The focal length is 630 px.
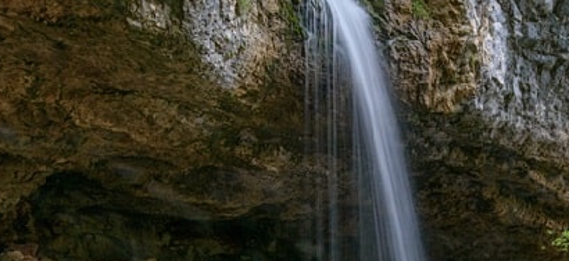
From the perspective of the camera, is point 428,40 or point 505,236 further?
point 505,236

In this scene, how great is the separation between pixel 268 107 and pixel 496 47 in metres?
4.59

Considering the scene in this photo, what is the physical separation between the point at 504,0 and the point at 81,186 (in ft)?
30.0

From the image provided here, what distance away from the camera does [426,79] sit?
37.0ft

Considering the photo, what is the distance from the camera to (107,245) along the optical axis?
14.4m

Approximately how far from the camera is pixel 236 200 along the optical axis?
1407 cm

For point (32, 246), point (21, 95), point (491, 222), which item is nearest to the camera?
point (21, 95)

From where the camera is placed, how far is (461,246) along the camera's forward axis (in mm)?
17380

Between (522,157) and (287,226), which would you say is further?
(287,226)

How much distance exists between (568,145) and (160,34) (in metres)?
10.0

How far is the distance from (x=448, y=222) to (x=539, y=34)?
5745mm

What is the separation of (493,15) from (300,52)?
4.04 m

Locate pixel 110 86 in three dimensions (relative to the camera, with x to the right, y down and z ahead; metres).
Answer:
(-2.45, -0.61, 9.95)

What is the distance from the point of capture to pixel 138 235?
48.7 ft

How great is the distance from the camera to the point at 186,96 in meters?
10.2

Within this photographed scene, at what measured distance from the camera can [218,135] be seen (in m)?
11.7

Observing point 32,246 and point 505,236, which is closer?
point 32,246

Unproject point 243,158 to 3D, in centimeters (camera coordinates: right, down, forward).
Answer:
(-71, 57, 1249)

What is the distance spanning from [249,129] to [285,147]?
111cm

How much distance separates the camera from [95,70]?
371 inches

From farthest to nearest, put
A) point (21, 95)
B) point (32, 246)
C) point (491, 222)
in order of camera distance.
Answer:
point (491, 222), point (32, 246), point (21, 95)

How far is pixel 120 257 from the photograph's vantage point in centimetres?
1447

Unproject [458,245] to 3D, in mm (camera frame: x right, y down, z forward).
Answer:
(4986, 3265, 17278)
